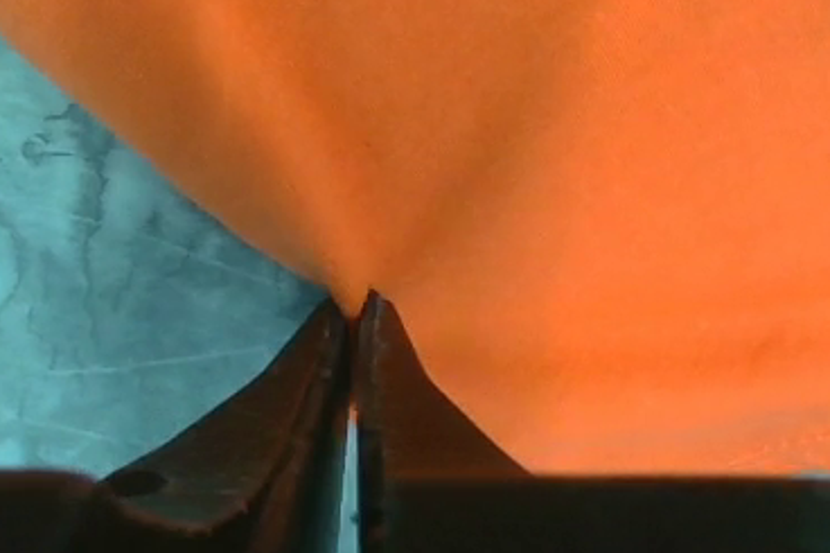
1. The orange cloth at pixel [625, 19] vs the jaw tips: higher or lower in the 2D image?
higher
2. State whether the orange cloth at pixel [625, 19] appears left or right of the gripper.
right
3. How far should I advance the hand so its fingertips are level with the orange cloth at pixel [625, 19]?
0.9 in
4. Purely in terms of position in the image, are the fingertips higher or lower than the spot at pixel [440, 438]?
higher
